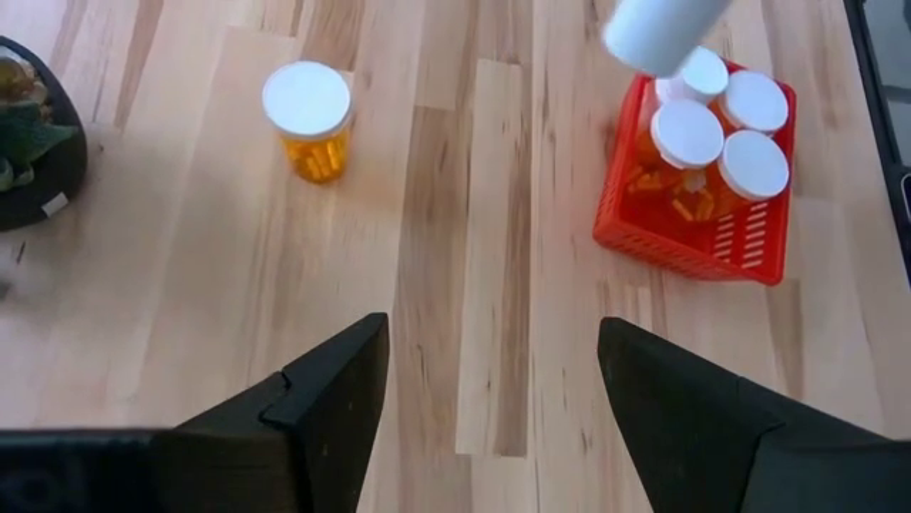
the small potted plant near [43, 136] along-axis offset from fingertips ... 11.0 cm.
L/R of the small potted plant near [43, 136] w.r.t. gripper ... Left.
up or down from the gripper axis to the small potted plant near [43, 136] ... Up.
